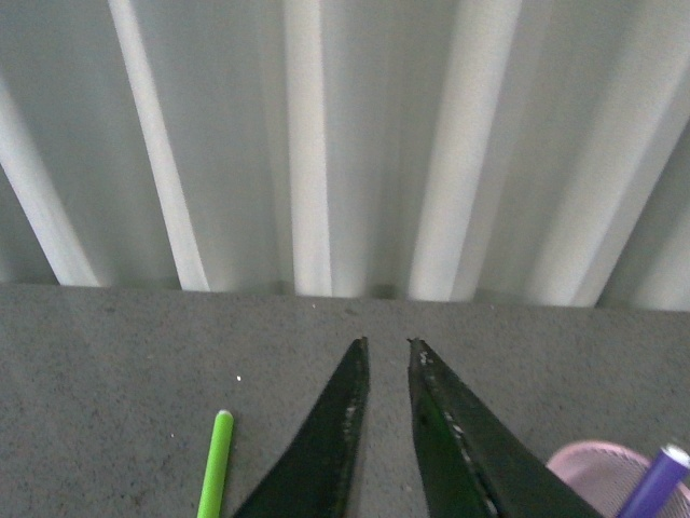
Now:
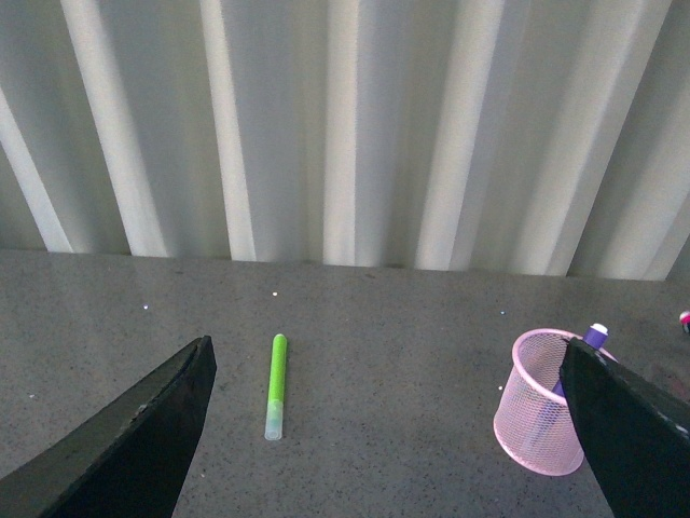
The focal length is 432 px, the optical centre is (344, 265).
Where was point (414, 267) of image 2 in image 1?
[407, 297]
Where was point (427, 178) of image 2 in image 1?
[423, 189]
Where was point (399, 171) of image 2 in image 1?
[386, 180]
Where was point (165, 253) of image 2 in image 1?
[96, 282]
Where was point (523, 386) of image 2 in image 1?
out of view
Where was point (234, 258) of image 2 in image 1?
[184, 287]
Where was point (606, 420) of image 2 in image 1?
on the gripper
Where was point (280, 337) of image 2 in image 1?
[225, 415]
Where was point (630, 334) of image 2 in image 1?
[685, 396]
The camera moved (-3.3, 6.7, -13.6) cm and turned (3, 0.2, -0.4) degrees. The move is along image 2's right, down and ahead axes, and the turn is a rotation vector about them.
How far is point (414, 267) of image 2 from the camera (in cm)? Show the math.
Match in image 1: (407, 297)
Lens distortion: small
Without the rotation = (407, 297) rotated by (-3, -0.2, 0.4) degrees = (405, 320)
Shift in y = 320 − 267 = 53 px
Pixels from centre = 320 − 265 = 55 px
Depth = (focal length × move down − pixels from centre × move ahead) ÷ shift = (432 × 6.7 − 55 × (-13.6)) ÷ 53 = (2894.4 − (-748)) ÷ 53 = 3642.4 ÷ 53 = 68.7 cm
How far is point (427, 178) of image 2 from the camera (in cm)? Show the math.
Match in image 1: (423, 189)
Lens distortion: small
Without the rotation = (423, 189) rotated by (-3, -0.2, 0.4) degrees = (421, 213)
Shift in y = 213 − 178 = 35 px
Pixels from centre = 213 − 265 = -52 px
Depth = (focal length × move down − pixels from centre × move ahead) ÷ shift = (432 × 6.7 − (-52) × (-13.6)) ÷ 35 = (2894.4 − 707.2) ÷ 35 = 2187.2 ÷ 35 = 62.5 cm
